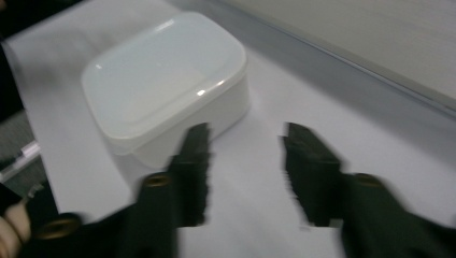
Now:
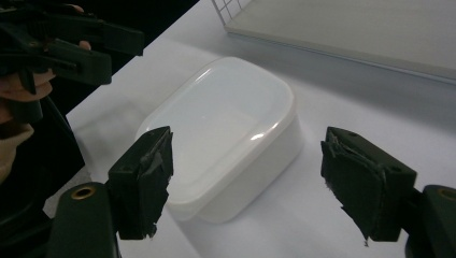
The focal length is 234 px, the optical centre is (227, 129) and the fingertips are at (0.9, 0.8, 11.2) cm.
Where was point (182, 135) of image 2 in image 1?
[133, 78]
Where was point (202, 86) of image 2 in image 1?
[163, 35]
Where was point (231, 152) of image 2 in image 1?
[175, 101]
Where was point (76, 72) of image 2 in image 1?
out of view
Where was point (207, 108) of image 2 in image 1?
[163, 57]
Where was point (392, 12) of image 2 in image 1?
[353, 8]
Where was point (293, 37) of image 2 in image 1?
[260, 9]
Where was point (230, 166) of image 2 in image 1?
[173, 112]
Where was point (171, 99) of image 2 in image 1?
[129, 41]
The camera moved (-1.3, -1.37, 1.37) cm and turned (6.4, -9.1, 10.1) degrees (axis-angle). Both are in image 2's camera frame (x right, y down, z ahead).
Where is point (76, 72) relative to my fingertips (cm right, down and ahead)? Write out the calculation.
In image 1: out of view, so can't triangulate
Estimated depth ≈ 15.7 cm
Right of the camera = (x - centre x) * depth / focal length = (76 - 227) * 15.7 / 234 = -10.1 cm
Down from the camera = (y - centre y) * depth / focal length = (72 - 129) * 15.7 / 234 = -3.8 cm
From the fingertips = (right, down, depth) - fingertips = (-10.1, -3.8, 15.7) - (0.9, 0.8, 11.2) = (-11.0, -4.6, 4.5) cm
Is that point where the fingertips would close? no
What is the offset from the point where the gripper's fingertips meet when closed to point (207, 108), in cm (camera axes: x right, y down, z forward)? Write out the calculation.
In image 1: (163, 57)
Lens distortion: small
Corrected for the turn = (163, 57) rotated by (-6.4, 9.1, -10.1) degrees = (194, 95)
Disparity in x = 194 - 207 = -13 px
Pixels from centre = 194 - 227 = -33 px
Depth = (focal length * move right - pixels from centre * move ahead) / disparity = (234 * (-1.3) - (-33) * 1.37) / (-13) = (-304.2 - (-45.21)) / (-13) = -258.99 / (-13) = 19.9 cm
Right of the camera = (x - centre x) * depth / focal length = (207 - 227) * 19.9 / 234 = -1.7 cm
Down from the camera = (y - centre y) * depth / focal length = (108 - 129) * 19.9 / 234 = -1.8 cm
From the fingertips = (right, down, depth) - fingertips = (-1.7, -1.8, 19.9) - (0.9, 0.8, 11.2) = (-2.6, -2.6, 8.7) cm
Is that point where the fingertips would close? no
